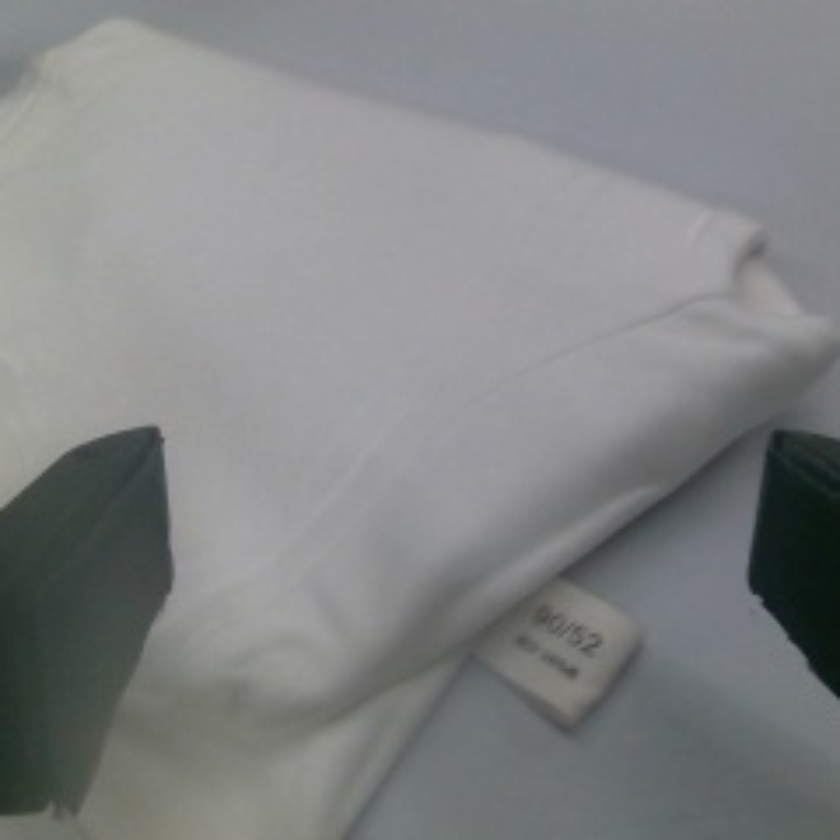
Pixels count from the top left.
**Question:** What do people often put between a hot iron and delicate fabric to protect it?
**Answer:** A pressing cloth

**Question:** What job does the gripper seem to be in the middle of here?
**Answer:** Handling or folding a garment

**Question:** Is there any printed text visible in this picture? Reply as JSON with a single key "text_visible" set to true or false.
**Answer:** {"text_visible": true}

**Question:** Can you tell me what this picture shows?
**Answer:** A pale piece of clothing with a small printed tag sticking out lies on a light grey-blue surface, with two dark gripper fingers at the sides.

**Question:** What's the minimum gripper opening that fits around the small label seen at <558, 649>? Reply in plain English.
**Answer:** Probably around 2.1 centimetres.

